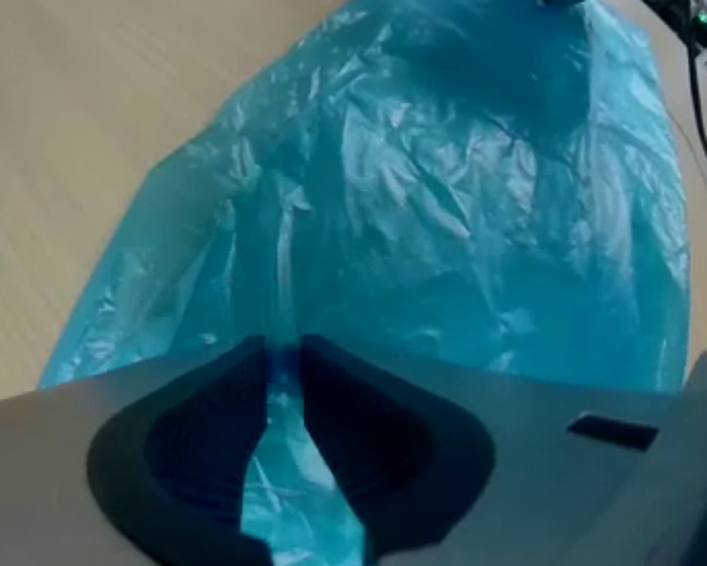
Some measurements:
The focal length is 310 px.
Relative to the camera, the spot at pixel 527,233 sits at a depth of seventeen centimetres.
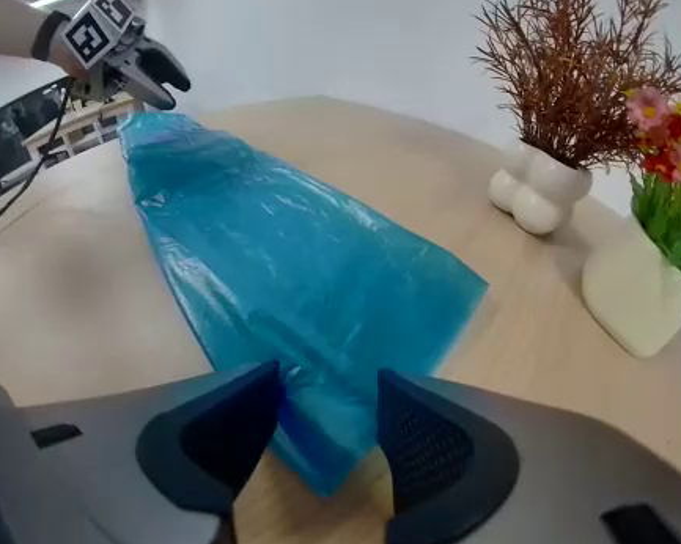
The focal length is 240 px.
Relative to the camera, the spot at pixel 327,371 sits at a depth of eleven centimetres.
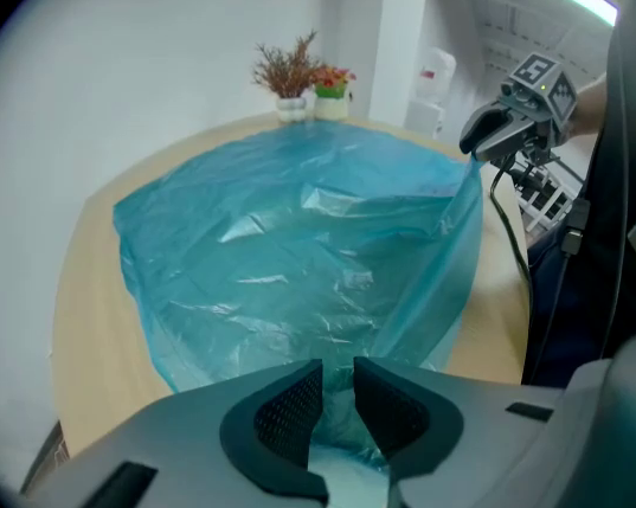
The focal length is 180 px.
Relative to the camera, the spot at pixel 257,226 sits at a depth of nineteen centimetres.
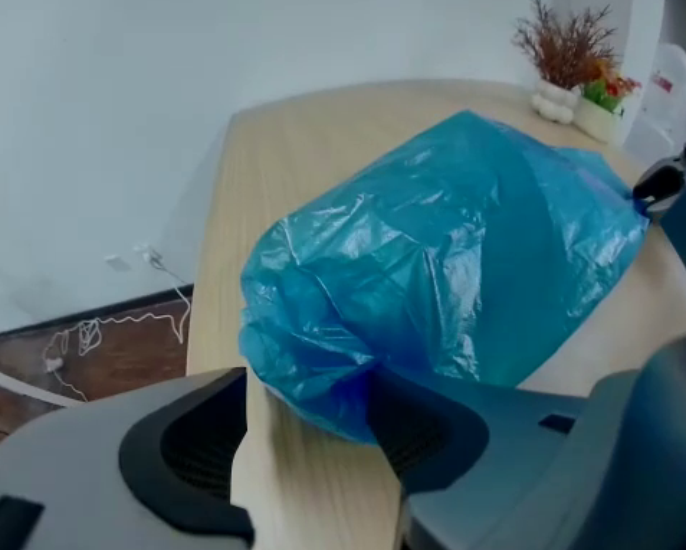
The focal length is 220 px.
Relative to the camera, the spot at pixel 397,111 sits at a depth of thirty-four centimetres.
